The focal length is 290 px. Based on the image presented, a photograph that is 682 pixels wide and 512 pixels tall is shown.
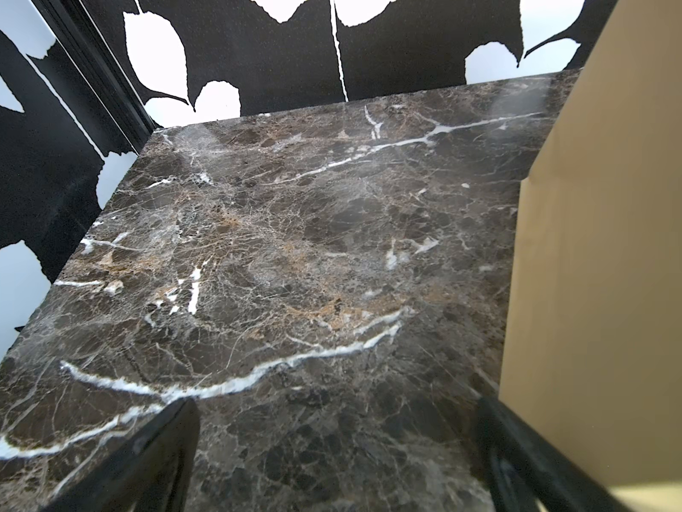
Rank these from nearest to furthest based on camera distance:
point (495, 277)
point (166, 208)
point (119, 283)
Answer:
point (495, 277) → point (119, 283) → point (166, 208)

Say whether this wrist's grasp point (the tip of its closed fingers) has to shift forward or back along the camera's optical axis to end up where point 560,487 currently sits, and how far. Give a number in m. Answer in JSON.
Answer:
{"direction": "back", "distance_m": 0.033}

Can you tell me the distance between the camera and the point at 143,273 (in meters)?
0.23

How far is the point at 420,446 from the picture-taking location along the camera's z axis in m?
0.14

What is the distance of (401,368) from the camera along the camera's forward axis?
0.541ft

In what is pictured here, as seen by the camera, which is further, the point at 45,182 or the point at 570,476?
the point at 45,182

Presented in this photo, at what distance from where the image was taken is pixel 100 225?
0.28m

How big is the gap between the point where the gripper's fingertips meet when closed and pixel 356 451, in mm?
65

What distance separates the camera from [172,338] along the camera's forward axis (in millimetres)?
194

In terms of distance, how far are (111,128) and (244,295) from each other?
13.75 inches

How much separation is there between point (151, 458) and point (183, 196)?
26.5cm

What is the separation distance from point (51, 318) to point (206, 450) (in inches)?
6.81

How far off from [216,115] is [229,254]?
0.27m

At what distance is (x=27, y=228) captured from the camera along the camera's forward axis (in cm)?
27.0

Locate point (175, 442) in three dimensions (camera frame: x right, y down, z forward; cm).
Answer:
(-4.7, 5.0, 8.2)

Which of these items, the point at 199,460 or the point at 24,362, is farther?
the point at 24,362

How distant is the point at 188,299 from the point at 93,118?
313mm

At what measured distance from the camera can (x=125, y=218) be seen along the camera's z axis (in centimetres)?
27.9

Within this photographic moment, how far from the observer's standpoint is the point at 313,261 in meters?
0.22

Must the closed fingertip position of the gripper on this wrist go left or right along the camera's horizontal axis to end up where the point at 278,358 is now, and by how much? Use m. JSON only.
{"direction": "left", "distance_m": 0.037}

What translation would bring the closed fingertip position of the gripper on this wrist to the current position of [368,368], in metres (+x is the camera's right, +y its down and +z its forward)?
(0.018, 0.012, 0.071)

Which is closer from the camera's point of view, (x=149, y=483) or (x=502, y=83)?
(x=149, y=483)

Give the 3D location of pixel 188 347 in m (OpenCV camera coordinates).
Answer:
(-0.101, 0.057, 0.189)

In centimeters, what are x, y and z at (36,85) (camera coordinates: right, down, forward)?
(-31.9, -16.7, 28.9)

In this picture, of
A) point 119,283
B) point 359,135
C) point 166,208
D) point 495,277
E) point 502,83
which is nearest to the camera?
point 495,277

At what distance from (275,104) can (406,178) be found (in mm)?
238

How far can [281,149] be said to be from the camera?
0.32 meters
